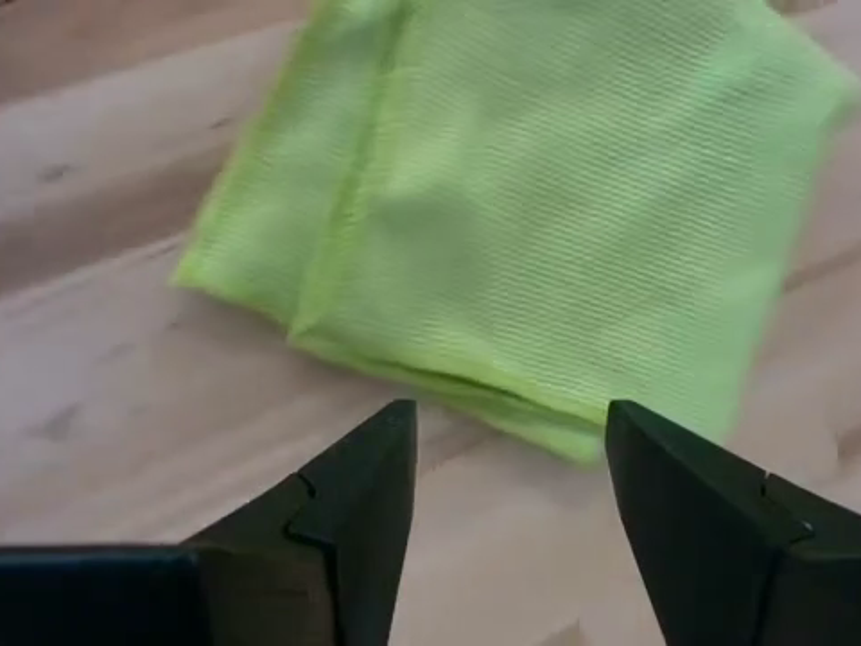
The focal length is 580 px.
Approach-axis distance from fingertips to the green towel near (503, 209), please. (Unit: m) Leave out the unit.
0.092

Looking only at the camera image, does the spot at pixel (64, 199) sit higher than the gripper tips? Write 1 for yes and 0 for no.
1

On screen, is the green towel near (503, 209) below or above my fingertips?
above

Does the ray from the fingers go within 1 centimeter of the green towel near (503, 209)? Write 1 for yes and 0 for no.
0

